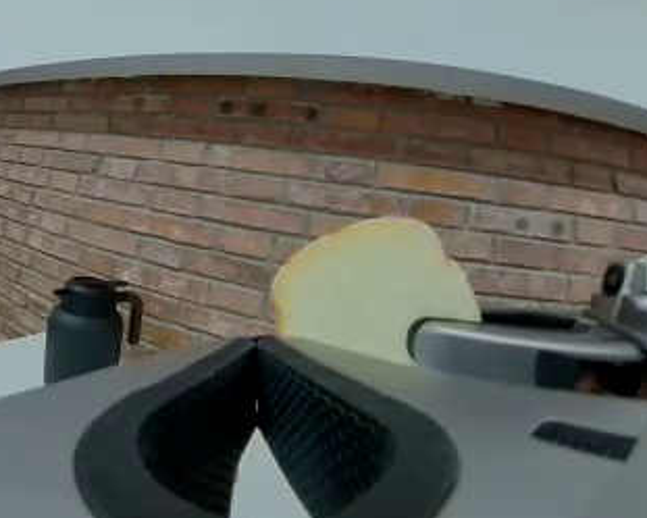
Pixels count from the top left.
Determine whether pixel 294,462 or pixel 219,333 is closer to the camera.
pixel 294,462
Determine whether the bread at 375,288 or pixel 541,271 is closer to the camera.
bread at 375,288
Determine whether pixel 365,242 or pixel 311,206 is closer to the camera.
pixel 365,242
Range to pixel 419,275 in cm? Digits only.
15.9
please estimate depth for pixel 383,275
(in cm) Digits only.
16.2
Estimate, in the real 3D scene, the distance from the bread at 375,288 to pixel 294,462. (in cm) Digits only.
9.0
